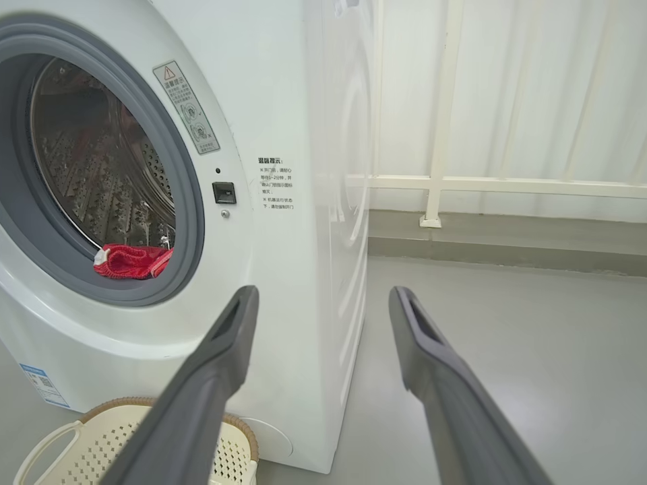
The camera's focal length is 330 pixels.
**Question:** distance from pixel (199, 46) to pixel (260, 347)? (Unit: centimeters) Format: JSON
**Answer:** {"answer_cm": 31.6}

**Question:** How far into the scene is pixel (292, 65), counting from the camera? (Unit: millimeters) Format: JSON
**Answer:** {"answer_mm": 261}

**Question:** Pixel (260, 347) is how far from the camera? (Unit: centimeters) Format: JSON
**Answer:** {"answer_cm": 40.0}

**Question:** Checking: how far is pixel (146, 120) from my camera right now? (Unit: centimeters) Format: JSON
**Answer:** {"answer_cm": 32.2}

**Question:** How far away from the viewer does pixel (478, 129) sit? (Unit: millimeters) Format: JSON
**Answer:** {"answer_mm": 1229}

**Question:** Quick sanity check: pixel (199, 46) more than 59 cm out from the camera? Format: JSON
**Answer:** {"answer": false}

